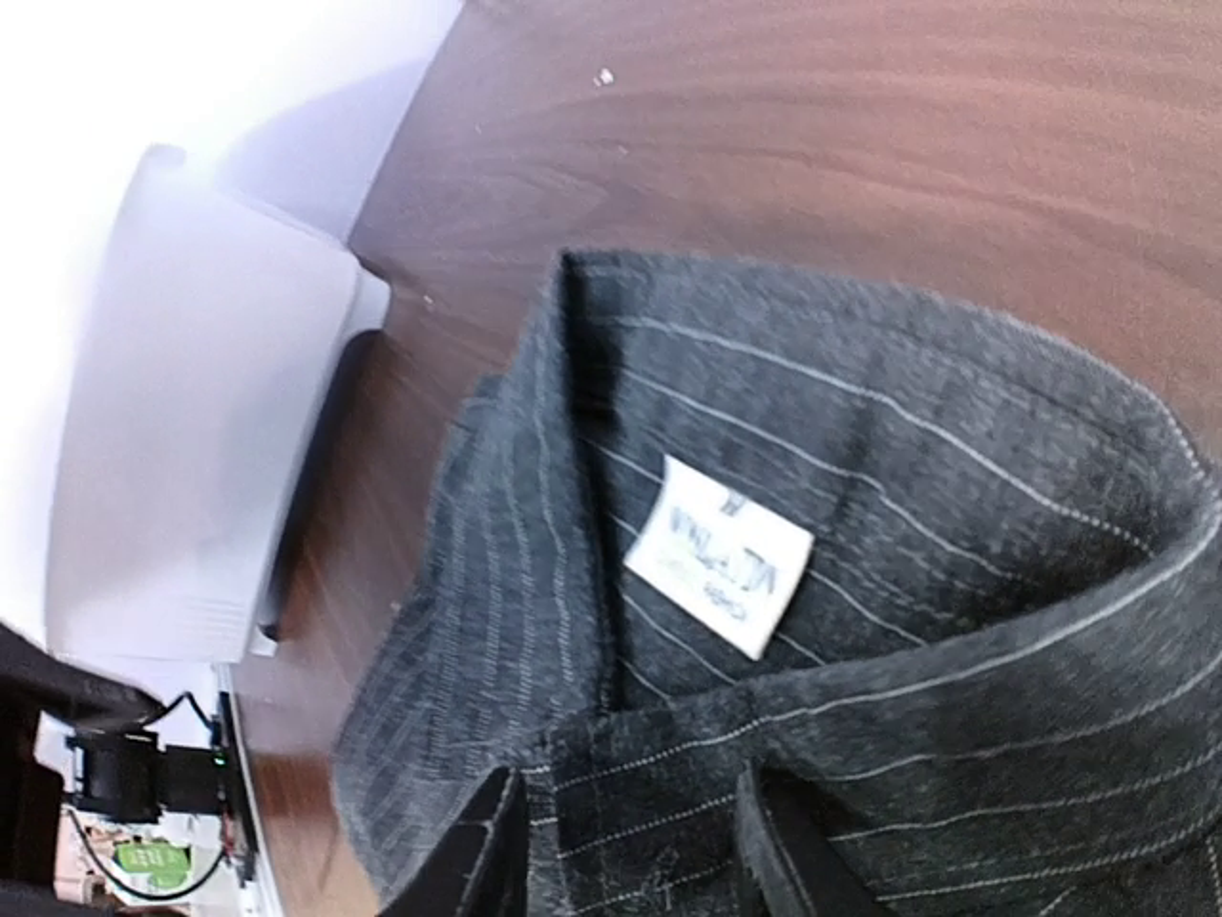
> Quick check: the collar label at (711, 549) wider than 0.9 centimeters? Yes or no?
yes
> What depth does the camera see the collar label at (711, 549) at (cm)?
10.2 centimeters
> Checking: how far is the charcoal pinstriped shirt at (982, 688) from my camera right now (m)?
0.063 meters
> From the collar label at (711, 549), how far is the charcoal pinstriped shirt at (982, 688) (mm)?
49 millimeters
